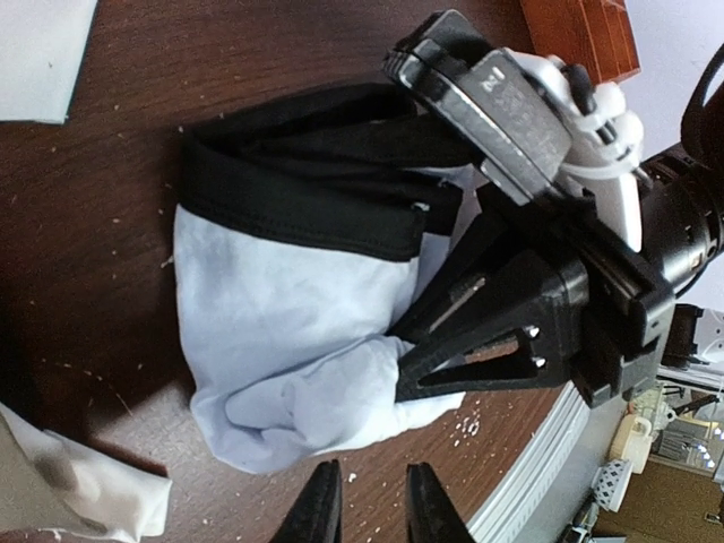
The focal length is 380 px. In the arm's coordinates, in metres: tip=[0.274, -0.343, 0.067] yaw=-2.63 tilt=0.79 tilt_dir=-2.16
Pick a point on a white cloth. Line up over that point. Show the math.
White cloth: pixel (121, 498)
Going straight down, the gripper lands at: (312, 434)
Gap right in the image ≈ -0.065 m
Gap up in the image ≈ -0.016 m
Image right, in the arm's axes = (cos(yaw), sin(yaw)) = (cos(-2.63), sin(-2.63)) = (-0.872, -0.490)
Image up, in the arm's axes = (-sin(yaw), cos(yaw)) = (0.490, -0.872)
Move = gap right * image right + gap up * image up = -0.065 * (-0.872, -0.490) + (-0.016) * (0.490, -0.872) = (0.049, 0.046) m
Target = tip + move = (0.274, -0.343) + (0.049, 0.046) = (0.323, -0.297) m
Distance to move = sqrt(0.049^2 + 0.046^2) = 0.067 m
Already lined up (within 0.02 m)? 0.067 >= 0.02, so no
